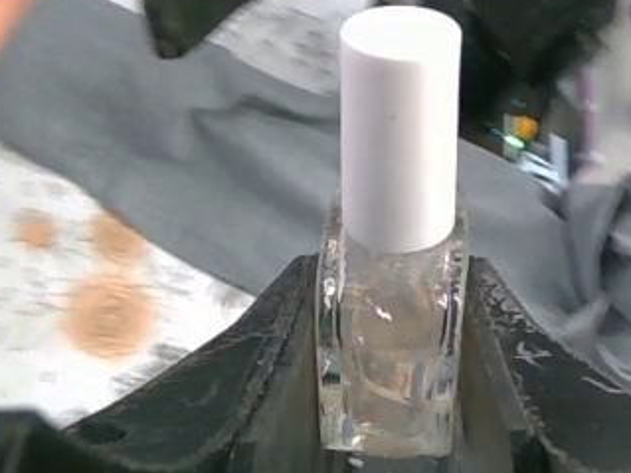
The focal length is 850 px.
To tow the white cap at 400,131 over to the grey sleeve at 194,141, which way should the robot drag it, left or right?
left
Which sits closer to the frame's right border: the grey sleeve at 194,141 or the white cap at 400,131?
the white cap
